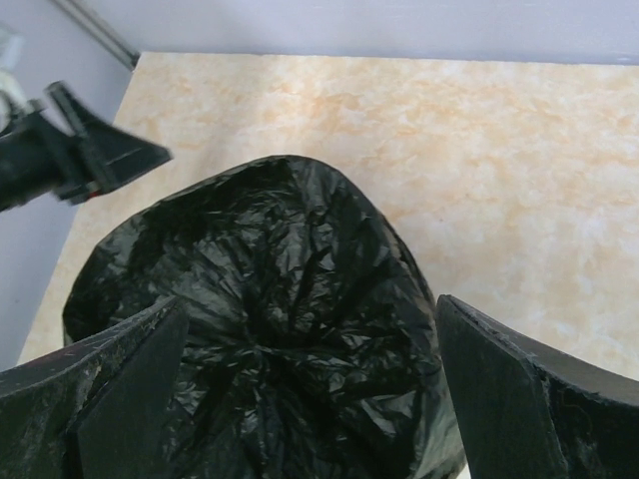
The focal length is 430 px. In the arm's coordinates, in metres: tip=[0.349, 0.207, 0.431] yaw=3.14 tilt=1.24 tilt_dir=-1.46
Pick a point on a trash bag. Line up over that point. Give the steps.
Trash bag: at (311, 399)
Where the gripper would land: (379, 344)
Gap right in the picture ≈ -0.052 m
Gap up in the picture ≈ -0.032 m
Picture right, in the arm's axes = (cos(yaw), sin(yaw)) = (cos(3.14), sin(3.14)) = (-1.000, 0.002)
Picture up, in the arm's axes = (-sin(yaw), cos(yaw)) = (-0.002, -1.000)
Move = gap right × picture right + gap up × picture up = -0.052 × (-1.000, 0.002) + (-0.032) × (-0.002, -1.000) = (0.052, 0.032) m
New position = tip + move = (0.349, 0.207) + (0.052, 0.032) = (0.401, 0.239) m
Length of the move = √(0.052² + 0.032²) = 0.061 m
Already lined up (within 0.02 m)? 0.061 ≥ 0.02, so no
